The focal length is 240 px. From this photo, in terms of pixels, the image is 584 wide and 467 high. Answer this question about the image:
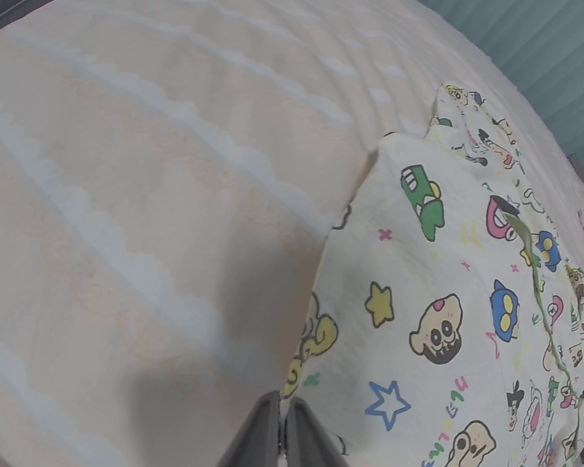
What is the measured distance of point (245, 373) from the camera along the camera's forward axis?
0.086 m

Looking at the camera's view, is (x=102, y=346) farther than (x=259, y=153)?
No

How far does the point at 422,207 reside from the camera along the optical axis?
14.4 centimetres

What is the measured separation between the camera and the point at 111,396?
6.7 cm

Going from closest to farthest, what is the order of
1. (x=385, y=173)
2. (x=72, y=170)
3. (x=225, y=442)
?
(x=225, y=442)
(x=72, y=170)
(x=385, y=173)

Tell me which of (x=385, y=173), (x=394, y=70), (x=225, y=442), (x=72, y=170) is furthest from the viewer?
(x=394, y=70)

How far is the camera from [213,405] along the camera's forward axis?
7.8cm

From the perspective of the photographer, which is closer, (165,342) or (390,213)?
(165,342)

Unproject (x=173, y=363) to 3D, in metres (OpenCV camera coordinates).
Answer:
(-0.048, 0.051, 0.080)

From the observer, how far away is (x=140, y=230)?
0.096 metres

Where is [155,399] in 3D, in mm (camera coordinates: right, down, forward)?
(-55, 64, 72)

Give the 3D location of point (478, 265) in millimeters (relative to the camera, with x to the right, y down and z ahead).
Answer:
(135, 19, 148)

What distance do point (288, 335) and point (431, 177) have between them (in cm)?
13.8

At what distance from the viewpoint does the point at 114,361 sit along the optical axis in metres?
0.072

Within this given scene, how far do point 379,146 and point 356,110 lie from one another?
4.5 cm

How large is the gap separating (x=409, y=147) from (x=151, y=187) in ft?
0.514

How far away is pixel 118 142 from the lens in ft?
0.358

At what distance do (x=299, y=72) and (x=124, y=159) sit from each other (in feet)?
0.473

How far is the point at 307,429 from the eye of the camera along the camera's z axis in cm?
5.9

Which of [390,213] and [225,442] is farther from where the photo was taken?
[390,213]

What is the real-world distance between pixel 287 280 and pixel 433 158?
0.135 m

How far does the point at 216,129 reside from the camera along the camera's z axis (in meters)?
0.130

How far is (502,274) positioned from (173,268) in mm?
224
